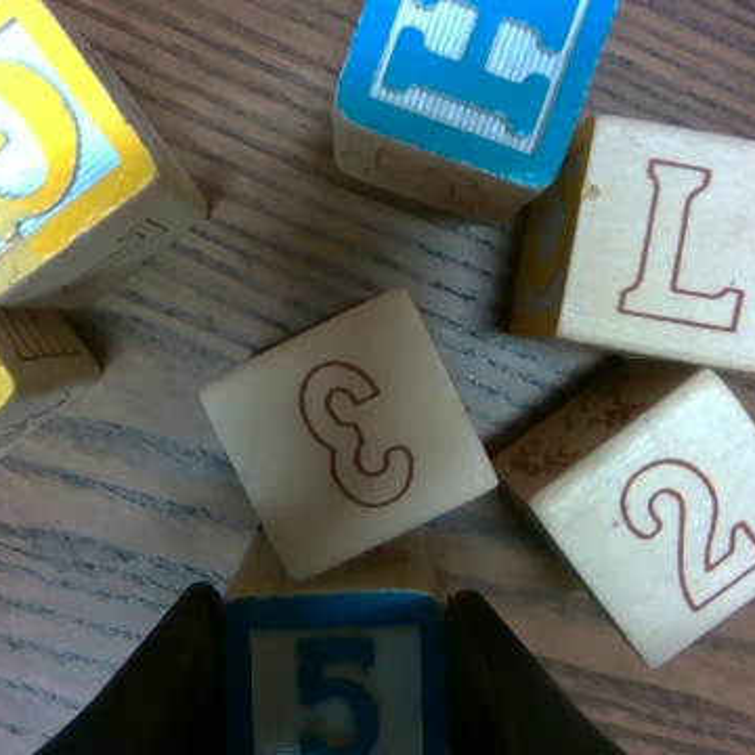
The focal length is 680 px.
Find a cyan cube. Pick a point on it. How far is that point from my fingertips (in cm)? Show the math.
Where the fingertips would meet: pixel (353, 624), depth ≈ 9.5 cm
Cyan cube: pixel (470, 70), depth ≈ 8.5 cm
Ahead = object depth - fingertip depth = 8.5 - 9.5 = -1.0 cm
Right of the fingertips ≈ 1.5 cm
Down from the fingertips ≈ -7.3 cm
Distance = √(ahead² + right² + down²) = √((-1.0)² + 1.5² + (-7.3)²) = 7.5 cm
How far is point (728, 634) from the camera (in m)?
0.121
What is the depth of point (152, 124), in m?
0.111
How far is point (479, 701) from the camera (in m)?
0.071
